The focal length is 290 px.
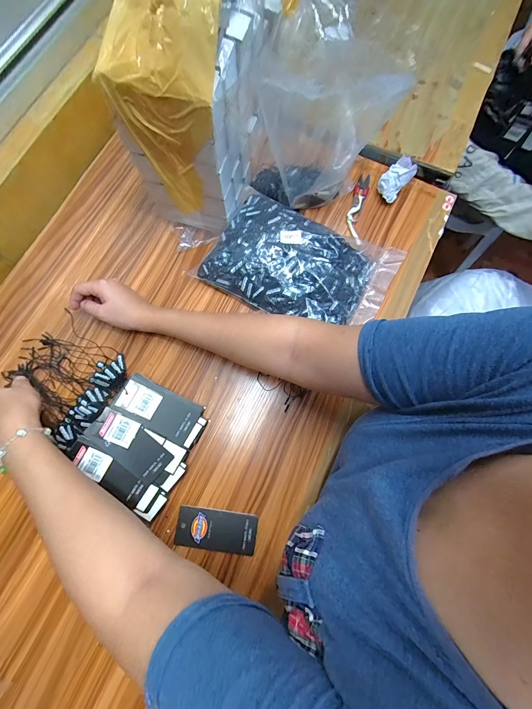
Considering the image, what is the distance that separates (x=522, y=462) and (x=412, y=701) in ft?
0.442

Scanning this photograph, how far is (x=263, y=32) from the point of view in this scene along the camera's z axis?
1.135 feet

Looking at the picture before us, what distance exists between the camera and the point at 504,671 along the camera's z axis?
0.124 m

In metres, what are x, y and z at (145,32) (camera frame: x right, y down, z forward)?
(-0.109, -0.290, 0.259)

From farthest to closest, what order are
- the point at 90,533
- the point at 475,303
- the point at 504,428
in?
the point at 475,303 > the point at 90,533 > the point at 504,428

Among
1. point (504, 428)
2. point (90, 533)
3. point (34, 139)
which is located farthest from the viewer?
point (34, 139)

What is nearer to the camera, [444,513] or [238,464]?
[444,513]

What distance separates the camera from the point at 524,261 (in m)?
1.512

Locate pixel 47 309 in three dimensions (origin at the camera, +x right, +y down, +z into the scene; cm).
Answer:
(-35.0, -7.2, 46.0)

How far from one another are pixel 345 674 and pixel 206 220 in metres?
0.520

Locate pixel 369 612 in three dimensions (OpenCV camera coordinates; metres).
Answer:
(0.061, 0.153, 0.170)

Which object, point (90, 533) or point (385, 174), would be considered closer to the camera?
point (90, 533)

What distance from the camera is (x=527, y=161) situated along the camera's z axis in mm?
766

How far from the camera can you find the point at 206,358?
0.447 m

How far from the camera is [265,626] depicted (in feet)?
0.660

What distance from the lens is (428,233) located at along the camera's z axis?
1.618 feet

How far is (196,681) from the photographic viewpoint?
6.73 inches

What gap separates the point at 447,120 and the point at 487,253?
4.289 feet

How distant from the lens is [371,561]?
0.629ft

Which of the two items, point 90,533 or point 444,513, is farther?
point 90,533

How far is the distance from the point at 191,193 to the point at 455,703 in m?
0.506

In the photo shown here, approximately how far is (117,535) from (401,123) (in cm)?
75.5

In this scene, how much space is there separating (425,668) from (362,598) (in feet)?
0.150
